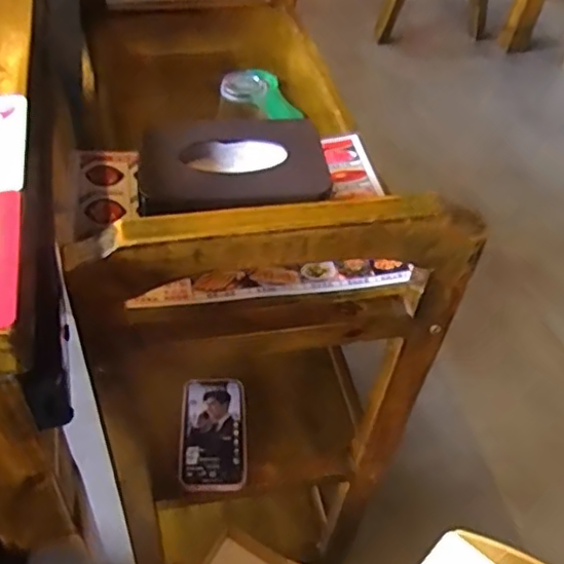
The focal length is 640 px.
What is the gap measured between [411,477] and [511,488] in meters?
0.197

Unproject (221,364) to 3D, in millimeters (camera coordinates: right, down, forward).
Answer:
(-49, 65, 508)

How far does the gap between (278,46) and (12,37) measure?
375mm

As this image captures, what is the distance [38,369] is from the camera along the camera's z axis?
1.306 ft

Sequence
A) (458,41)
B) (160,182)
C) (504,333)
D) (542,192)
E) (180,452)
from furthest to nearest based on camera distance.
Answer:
(458,41)
(542,192)
(504,333)
(180,452)
(160,182)

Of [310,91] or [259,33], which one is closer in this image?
[310,91]

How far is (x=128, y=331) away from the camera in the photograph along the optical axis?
470 millimetres

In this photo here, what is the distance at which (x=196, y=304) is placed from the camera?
522mm

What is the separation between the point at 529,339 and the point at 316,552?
0.613 meters

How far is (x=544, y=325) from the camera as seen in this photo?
127.3 cm

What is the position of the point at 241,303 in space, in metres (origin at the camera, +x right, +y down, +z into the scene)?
(-0.033, 0.018, 0.524)

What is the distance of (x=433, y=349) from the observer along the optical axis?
1.850ft

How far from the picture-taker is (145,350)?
19.18 inches

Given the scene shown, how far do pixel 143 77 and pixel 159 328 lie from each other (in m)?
0.362

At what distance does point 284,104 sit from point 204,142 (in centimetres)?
23.8

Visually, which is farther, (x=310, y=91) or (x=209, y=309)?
(x=310, y=91)

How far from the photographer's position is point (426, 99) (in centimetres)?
168.1

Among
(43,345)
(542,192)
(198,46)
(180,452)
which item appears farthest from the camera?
(542,192)

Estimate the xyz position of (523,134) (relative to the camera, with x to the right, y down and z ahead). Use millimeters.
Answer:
(614, -379, 1687)

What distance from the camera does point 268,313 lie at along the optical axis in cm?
51.7

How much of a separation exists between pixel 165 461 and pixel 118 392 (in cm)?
19.9

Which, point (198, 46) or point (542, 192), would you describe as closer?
point (198, 46)

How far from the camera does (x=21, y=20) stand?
520 millimetres
